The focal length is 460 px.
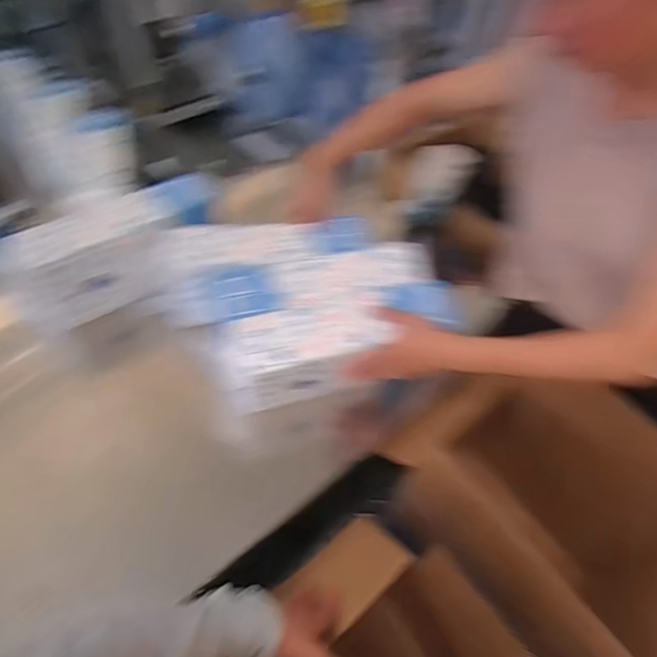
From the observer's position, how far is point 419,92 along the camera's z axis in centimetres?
75.0

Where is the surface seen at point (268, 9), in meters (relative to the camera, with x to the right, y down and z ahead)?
(-0.253, -1.349, 1.931)

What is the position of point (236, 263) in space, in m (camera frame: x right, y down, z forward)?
(-0.144, -0.101, 0.708)

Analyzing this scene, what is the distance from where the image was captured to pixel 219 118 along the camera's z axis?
2.182 metres

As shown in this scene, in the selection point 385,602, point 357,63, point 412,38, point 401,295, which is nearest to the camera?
point 401,295

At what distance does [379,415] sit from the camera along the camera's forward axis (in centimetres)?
81.2

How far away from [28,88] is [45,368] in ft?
2.286

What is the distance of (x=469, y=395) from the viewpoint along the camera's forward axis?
0.780 m

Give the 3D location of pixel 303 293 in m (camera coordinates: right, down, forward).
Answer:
(-0.038, -0.053, 0.696)

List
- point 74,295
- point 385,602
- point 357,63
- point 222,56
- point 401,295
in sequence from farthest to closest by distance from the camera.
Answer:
1. point 222,56
2. point 357,63
3. point 385,602
4. point 74,295
5. point 401,295

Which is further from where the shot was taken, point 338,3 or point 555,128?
point 338,3

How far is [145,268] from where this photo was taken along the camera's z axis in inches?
29.12

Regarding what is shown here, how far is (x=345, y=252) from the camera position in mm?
758

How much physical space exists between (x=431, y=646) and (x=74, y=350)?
82.6cm

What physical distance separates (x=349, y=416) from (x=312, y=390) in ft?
0.455

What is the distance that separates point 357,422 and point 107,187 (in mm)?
574

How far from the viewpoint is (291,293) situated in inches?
27.29

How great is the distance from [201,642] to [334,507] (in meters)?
0.479

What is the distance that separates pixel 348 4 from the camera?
129.5 centimetres

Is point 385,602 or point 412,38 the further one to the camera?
point 412,38

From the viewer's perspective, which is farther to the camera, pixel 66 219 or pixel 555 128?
pixel 66 219

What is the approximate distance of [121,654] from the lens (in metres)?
0.334

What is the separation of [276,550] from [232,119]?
2.066m
